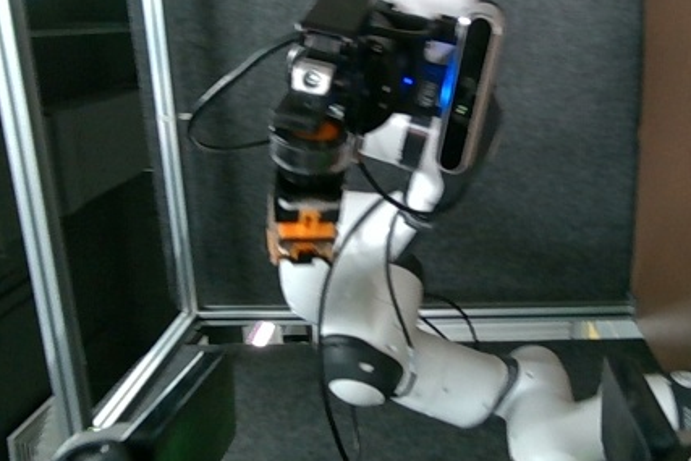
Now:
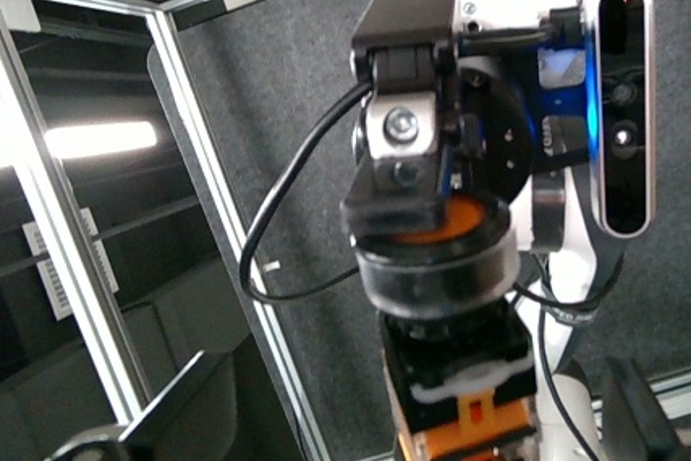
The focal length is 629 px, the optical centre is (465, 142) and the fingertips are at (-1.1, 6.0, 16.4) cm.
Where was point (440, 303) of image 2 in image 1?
[305, 168]
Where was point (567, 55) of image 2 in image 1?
[445, 45]
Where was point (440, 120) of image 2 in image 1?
[336, 78]
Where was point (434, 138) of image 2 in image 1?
[328, 89]
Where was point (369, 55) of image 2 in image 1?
[307, 33]
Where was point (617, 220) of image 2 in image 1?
[446, 161]
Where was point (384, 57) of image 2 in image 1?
[314, 36]
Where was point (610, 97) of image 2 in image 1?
[461, 83]
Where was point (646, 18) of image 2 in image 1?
[496, 42]
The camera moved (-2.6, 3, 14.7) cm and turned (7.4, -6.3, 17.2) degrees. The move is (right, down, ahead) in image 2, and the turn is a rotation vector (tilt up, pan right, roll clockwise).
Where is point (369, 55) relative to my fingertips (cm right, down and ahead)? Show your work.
Match in image 1: (307, 33)
Lens distortion: small
Without the rotation = (307, 33) rotated by (-7.4, 6.3, -17.2) degrees = (367, 155)
Disparity in y = 155 − 55 = 100 px
Pixels from centre = 155 − 142 = 13 px
Depth = (focal length × move down − pixels from centre × move ahead) ÷ disparity = (629 × 3 − 13 × 14.7) ÷ 100 = (1887 − 191.1) ÷ 100 = 1695.9 ÷ 100 = 17.0 cm
Right of the camera = (x − centre x) × depth ÷ focal length = (369 − 465) × 17.0 ÷ 629 = -2.6 cm
Down from the camera = (y − centre y) × depth ÷ focal length = (55 − 142) × 17.0 ÷ 629 = -2.4 cm
Offset = (right, down, depth) − fingertips = (-2.6, -2.4, 17.0) − (-1.1, 6.0, 16.4) = (-1.5, -8.4, 0.6) cm
Would the fingertips close on that exact spot? no
